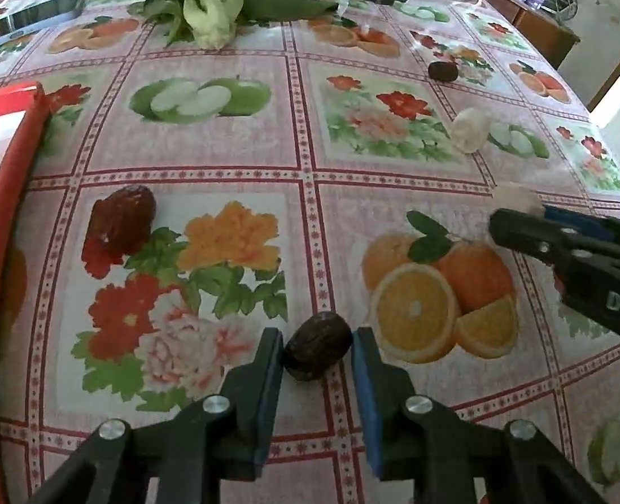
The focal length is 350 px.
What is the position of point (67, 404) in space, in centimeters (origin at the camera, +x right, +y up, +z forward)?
(-9.2, -5.8, 9.9)

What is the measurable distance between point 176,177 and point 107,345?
0.085 metres

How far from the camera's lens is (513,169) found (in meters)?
0.217

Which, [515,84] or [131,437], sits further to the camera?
[515,84]

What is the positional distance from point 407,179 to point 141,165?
0.143 m

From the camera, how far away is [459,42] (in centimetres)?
32.7

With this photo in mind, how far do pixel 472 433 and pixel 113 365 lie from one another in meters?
0.121

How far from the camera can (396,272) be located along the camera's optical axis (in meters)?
0.155

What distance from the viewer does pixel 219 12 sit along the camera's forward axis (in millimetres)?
195

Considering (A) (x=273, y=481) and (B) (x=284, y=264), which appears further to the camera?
(B) (x=284, y=264)

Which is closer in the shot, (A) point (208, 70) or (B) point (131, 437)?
(B) point (131, 437)

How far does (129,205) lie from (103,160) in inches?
2.06

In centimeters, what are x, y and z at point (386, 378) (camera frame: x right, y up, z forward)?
(2.1, -3.5, 8.9)

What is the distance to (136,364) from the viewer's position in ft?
0.373

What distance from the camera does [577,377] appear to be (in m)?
0.145

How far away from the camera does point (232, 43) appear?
227 millimetres

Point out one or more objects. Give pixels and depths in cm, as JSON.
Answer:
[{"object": "table", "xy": [298, 165], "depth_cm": 17.5}, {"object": "reddish date", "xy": [120, 218], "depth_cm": 12.5}, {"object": "dark brown date", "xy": [318, 346], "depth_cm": 11.4}]

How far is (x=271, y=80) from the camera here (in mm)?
208
